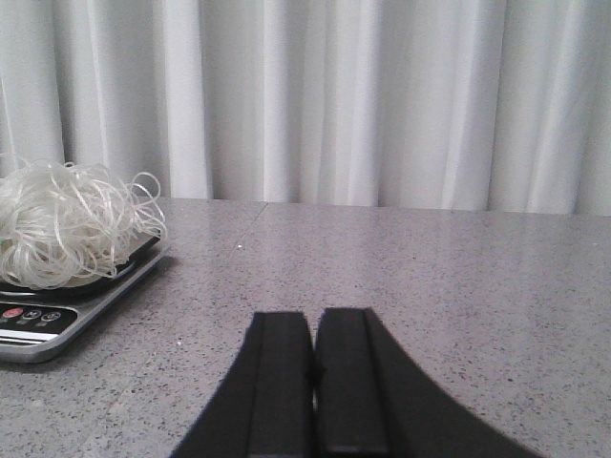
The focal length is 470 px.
### Tell me if the surface at 538,269 is nearer to the camera than 20 centimetres.
No.

### Give the depth of the surface at 594,343 relative to the camera. I need it in cm. A rough figure will do.
35

### distance camera the surface at 470,175
I need it in cm. A rough figure will do.
69

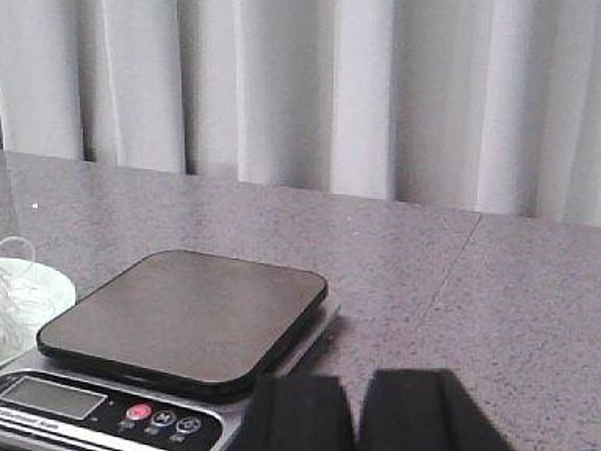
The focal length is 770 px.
### Tell me if the surface at 151,271 is nearer to the camera than 99 centimetres.
Yes.

### Give the depth of the surface at 133,320 relative to the camera. I need it in cm. A rough figure will do.
46

### distance camera the surface at 467,323
I need it in cm. A rough figure will do.
53

